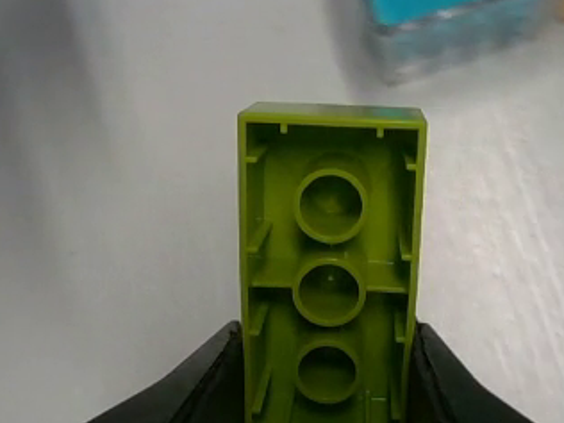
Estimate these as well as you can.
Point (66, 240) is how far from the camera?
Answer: Roughly 12.8 inches.
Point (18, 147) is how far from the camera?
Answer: Roughly 13.2 inches.
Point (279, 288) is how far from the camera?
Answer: Roughly 5.3 inches.
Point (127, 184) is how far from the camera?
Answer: Roughly 12.8 inches.
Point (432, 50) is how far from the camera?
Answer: Roughly 11.8 inches.
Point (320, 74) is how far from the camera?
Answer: Roughly 12.5 inches.
